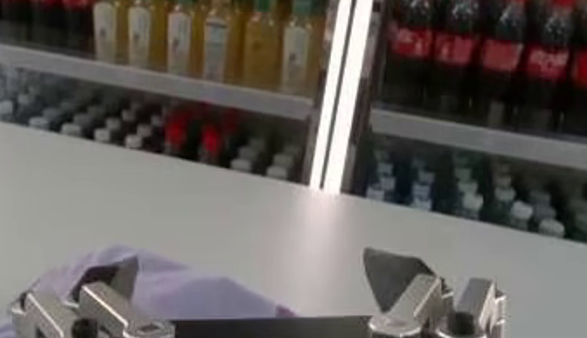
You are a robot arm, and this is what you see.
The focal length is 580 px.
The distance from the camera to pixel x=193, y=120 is 118.0 cm.
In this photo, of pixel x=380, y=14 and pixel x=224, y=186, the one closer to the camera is pixel x=224, y=186.
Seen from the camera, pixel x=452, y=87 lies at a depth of 98.4 cm.
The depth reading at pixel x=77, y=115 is 122.9 cm.
